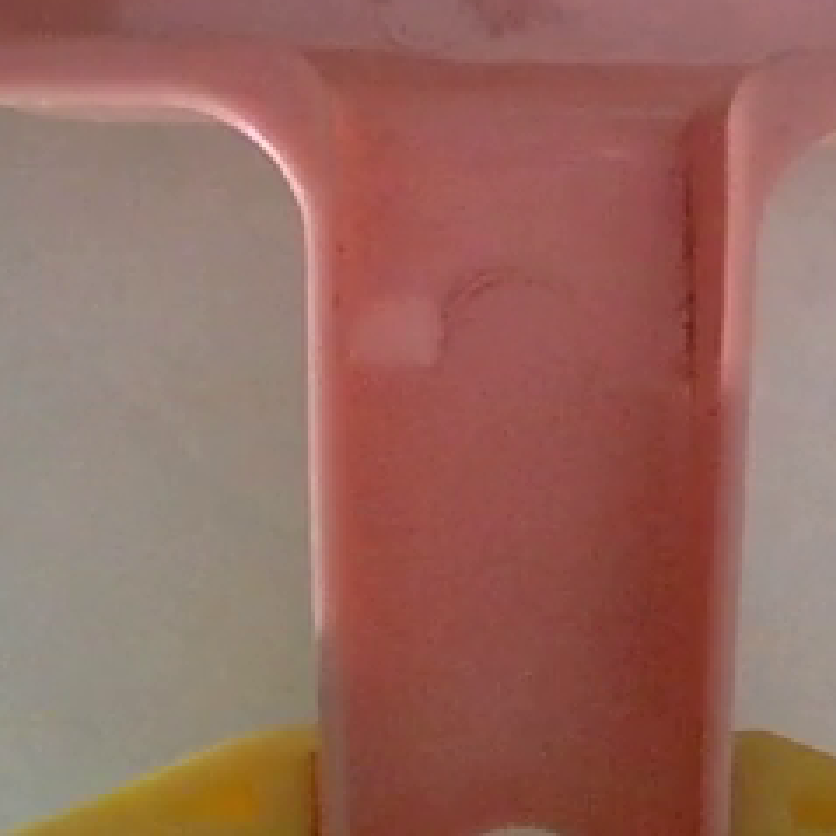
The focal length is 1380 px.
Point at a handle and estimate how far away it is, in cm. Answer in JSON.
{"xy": [529, 246], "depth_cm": 8.4}
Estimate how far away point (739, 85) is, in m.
0.08
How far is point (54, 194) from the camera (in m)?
0.11
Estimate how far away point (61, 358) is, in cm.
11.1
